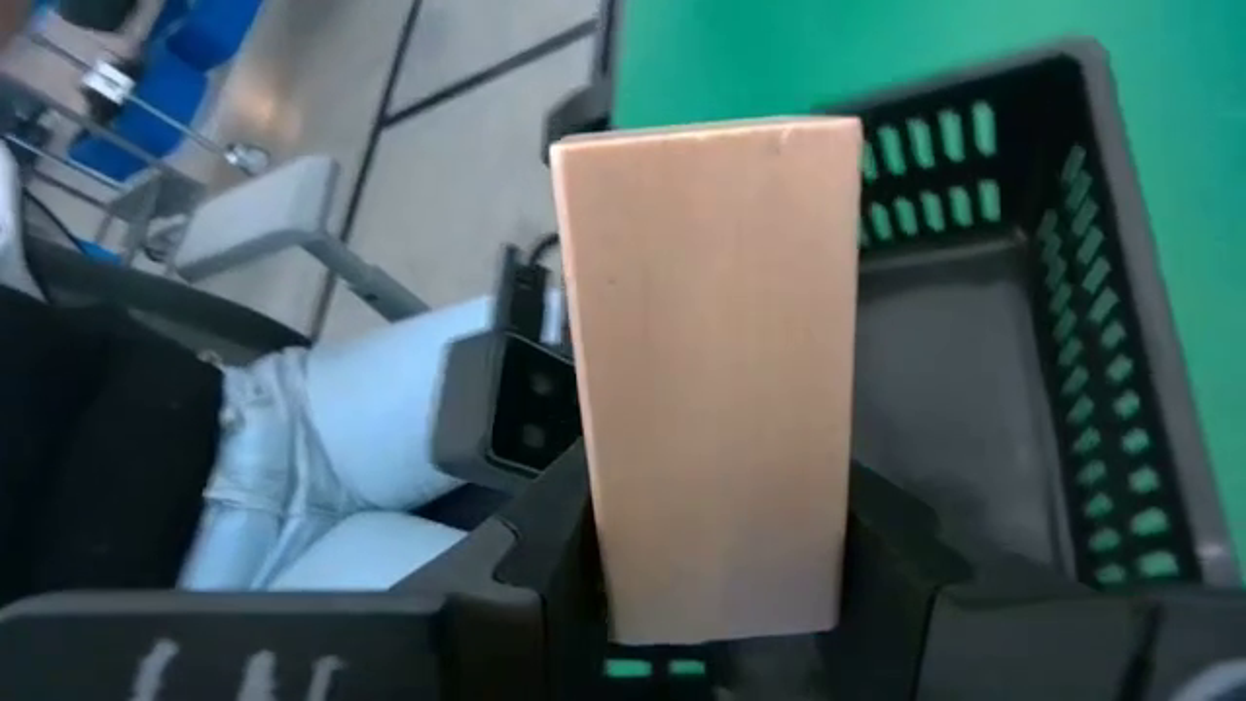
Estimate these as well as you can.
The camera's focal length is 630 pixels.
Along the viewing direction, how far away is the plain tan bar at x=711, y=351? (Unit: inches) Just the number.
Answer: 2.6
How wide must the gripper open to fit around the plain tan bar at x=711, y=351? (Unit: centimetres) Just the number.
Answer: 3.0
